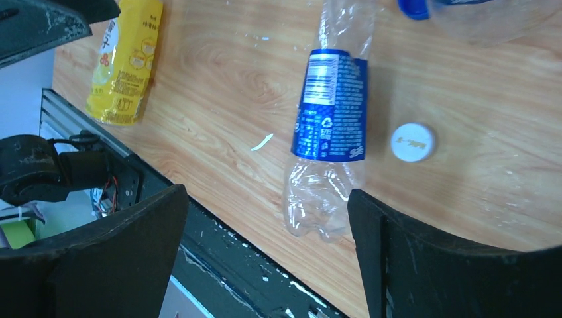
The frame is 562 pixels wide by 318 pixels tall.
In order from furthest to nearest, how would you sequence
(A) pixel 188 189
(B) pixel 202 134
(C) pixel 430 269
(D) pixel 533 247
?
(A) pixel 188 189 > (B) pixel 202 134 > (D) pixel 533 247 > (C) pixel 430 269

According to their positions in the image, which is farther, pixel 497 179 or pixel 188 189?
pixel 188 189

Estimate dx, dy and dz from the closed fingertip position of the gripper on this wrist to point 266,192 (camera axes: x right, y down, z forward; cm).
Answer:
(-0.6, 1.9, 15.4)

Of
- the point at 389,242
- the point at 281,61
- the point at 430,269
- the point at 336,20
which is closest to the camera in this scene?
the point at 430,269

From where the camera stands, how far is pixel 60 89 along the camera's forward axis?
57.5 centimetres

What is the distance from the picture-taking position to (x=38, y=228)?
68.9 centimetres

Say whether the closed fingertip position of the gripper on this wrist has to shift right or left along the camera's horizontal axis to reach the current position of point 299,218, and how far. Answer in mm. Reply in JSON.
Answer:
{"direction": "right", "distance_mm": 22}

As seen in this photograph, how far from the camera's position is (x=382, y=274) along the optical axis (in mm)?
96

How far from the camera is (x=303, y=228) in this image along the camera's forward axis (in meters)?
0.221

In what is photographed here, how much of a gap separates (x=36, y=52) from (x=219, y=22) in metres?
0.189

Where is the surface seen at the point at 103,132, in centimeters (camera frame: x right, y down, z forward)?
(-30.5, -4.4, 49.3)

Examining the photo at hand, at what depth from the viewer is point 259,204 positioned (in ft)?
1.016

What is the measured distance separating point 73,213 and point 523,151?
2.331ft

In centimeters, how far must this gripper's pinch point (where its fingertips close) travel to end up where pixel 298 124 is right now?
7.8

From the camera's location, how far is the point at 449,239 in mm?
78

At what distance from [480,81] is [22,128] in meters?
0.819

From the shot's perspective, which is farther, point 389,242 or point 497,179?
point 497,179

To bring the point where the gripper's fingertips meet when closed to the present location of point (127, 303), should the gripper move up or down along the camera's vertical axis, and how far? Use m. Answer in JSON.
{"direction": "down", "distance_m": 0.029}

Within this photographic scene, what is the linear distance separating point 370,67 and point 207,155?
211 mm

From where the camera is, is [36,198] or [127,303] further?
[36,198]

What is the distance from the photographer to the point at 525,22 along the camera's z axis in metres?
0.179

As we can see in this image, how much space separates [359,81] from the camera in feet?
0.659

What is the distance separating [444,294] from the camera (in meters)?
0.061

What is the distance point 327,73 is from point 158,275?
151 millimetres

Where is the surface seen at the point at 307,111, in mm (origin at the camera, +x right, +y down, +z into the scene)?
(20, -32, 201)

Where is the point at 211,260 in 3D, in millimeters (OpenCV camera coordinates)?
(-85, 130, 359)

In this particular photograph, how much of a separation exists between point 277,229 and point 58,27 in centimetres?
24.1
